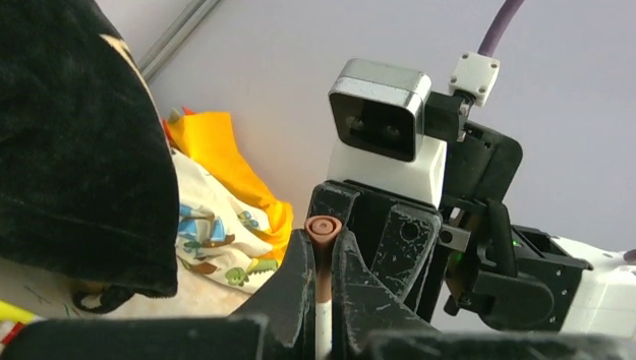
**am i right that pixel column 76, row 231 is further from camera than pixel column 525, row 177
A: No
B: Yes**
A

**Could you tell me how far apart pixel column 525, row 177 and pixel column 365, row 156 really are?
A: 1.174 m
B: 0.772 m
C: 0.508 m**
C

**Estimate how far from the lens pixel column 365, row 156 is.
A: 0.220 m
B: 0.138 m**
A

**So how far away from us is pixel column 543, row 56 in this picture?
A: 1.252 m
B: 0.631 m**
B

